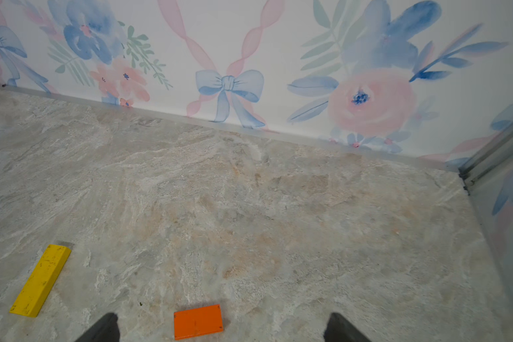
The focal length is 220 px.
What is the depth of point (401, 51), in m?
0.345
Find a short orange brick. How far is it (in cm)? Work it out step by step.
Location: (198, 321)
Opposite edges: (174, 326), (221, 317)
Apparent size = √((221 - 174)² + (326 - 317)²) = 48 px
True size ≈ 6.0 cm
Depth = focal length · true size / apparent size = 220 · 6.0 / 48 = 27.5 cm
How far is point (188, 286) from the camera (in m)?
0.317
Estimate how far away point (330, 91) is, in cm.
41.7
